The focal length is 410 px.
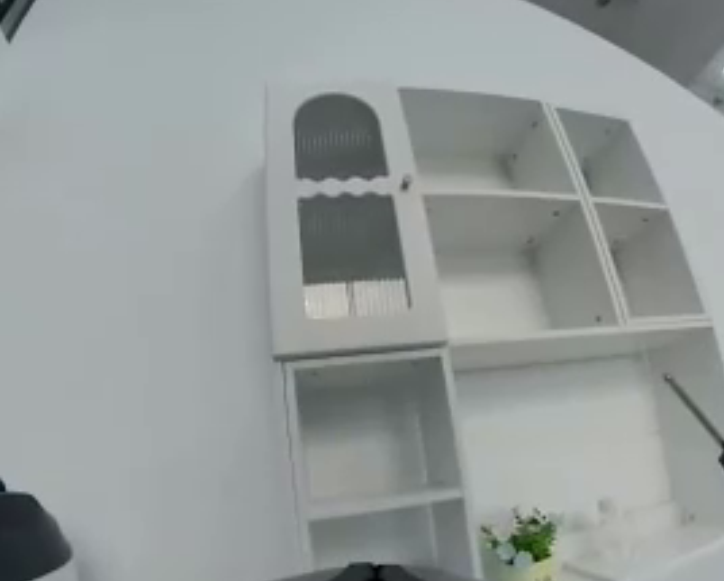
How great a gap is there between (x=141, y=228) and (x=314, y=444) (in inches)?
26.86

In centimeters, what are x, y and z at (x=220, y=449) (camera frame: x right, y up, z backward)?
(-29.8, -32.1, -77.4)

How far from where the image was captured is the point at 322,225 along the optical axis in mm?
731

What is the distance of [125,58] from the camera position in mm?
1241

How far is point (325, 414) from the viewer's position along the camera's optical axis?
0.83 meters

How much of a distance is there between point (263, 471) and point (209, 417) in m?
0.16

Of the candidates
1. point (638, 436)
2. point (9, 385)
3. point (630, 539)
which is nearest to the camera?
point (630, 539)

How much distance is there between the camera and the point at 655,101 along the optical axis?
1.54 metres

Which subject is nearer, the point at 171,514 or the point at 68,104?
the point at 171,514

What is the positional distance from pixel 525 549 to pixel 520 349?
0.39 metres

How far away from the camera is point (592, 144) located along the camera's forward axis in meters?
1.10

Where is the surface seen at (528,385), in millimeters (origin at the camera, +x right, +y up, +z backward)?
(401, -218, -918)

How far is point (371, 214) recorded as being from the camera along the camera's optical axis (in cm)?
75.2

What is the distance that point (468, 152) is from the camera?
1.14m

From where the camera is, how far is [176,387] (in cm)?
82.0

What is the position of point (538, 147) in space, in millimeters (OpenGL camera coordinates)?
(447, 381, -1006)

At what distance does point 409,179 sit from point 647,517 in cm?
98.9

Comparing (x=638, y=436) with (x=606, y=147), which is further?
(x=606, y=147)

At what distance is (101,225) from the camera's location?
3.172 ft

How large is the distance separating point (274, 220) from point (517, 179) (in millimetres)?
734

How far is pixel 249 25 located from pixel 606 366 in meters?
1.57

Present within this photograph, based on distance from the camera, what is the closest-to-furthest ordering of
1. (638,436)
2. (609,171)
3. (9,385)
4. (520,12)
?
1. (9,385)
2. (638,436)
3. (609,171)
4. (520,12)
